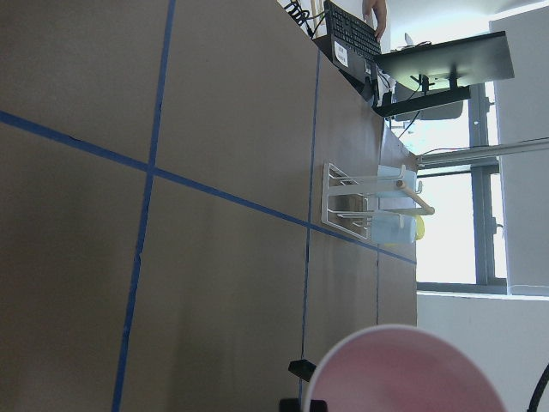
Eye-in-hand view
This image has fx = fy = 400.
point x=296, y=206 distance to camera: 76.1 centimetres
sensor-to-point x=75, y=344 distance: 39.1 centimetres
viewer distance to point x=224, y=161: 59.4 centimetres
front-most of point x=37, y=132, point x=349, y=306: point x=37, y=132
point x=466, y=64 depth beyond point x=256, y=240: 47.9 centimetres
